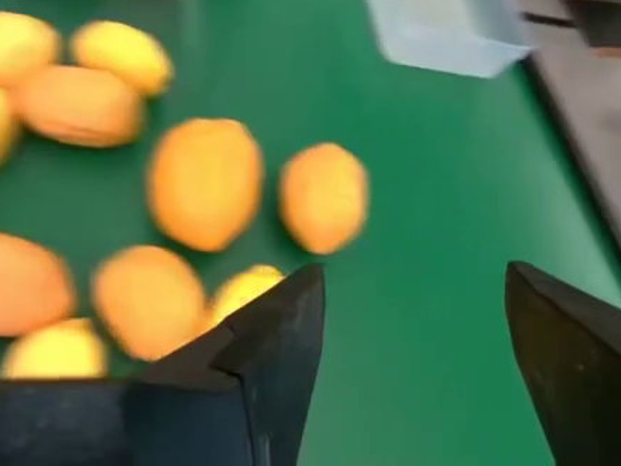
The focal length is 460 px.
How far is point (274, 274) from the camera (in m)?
0.332
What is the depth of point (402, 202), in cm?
47.1
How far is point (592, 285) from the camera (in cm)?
53.8
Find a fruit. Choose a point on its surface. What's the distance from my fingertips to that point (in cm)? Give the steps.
Where the fingertips would meet: at (417, 290), depth ≈ 10.9 cm
Fruit: at (203, 178), depth ≈ 31.6 cm
Forward = object depth − fingertip depth = 31.6 − 10.9 = 20.7 cm
Right of the fingertips ≈ -12.6 cm
Down from the fingertips ≈ -4.1 cm
Total distance = √(forward² + right² + down²) = √(20.7² + (-12.6)² + (-4.1)²) = 24.6 cm
